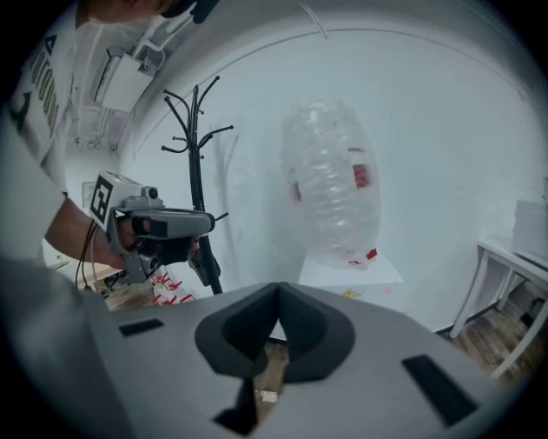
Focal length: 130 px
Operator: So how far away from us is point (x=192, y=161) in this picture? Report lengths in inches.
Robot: 19.7 inches
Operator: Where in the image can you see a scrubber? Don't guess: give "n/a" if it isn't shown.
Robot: n/a
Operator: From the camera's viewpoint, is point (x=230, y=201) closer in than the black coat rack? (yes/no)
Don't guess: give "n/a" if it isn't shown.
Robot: no
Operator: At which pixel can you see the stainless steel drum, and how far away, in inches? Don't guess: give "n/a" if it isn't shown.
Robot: n/a
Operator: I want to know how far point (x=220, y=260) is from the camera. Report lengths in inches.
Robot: 32.4 inches
